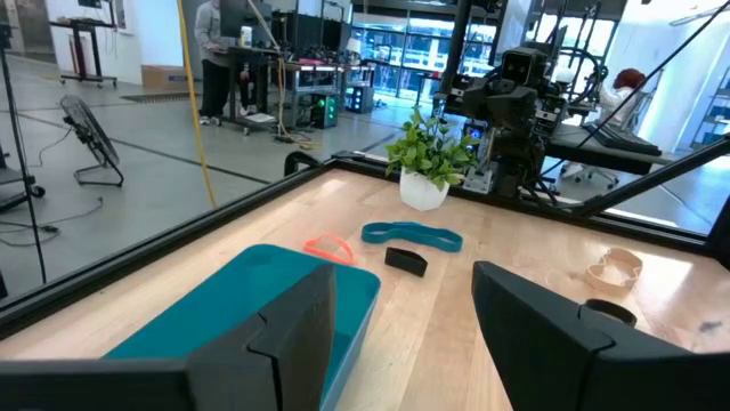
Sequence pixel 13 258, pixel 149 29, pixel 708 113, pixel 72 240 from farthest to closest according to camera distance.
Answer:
1. pixel 149 29
2. pixel 708 113
3. pixel 72 240
4. pixel 13 258

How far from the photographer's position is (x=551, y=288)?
46.2 cm

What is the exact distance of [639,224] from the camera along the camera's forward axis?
2.244 ft

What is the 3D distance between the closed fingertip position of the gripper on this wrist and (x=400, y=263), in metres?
0.350

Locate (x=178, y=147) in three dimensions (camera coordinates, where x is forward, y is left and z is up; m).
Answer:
(3.495, 1.803, 0.585)

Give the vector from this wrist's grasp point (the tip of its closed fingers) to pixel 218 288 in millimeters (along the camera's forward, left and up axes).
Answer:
(185, 130, -44)

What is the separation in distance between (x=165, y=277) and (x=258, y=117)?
176.81 inches

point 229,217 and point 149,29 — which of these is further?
point 149,29

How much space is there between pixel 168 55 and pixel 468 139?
604.5cm

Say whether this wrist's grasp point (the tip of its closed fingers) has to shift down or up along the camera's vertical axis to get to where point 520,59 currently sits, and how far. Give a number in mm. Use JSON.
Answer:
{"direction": "up", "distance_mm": 242}

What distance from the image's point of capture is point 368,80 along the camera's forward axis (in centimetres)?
466.6

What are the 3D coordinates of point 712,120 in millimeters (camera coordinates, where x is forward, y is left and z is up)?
(3801, -3578, 924)

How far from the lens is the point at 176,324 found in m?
0.256

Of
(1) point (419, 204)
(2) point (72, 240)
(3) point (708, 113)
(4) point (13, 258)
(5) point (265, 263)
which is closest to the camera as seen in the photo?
(5) point (265, 263)

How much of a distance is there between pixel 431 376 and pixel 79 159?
3.559 meters

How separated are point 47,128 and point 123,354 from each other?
4424 mm

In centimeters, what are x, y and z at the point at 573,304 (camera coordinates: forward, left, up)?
(7.6, -4.2, -2.0)

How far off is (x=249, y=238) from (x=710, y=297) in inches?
24.30

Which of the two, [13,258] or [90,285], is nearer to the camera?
[90,285]

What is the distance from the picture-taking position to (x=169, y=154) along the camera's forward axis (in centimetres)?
330.7

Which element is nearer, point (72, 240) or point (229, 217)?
point (229, 217)

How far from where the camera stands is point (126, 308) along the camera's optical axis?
33.1 centimetres

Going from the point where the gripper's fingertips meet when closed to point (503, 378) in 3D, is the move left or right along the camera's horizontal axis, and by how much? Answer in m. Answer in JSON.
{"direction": "right", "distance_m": 0.023}

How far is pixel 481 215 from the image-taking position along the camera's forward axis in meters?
0.661

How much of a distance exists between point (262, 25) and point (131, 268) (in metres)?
4.243

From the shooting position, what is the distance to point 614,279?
1.641ft

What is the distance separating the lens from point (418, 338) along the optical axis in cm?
34.6
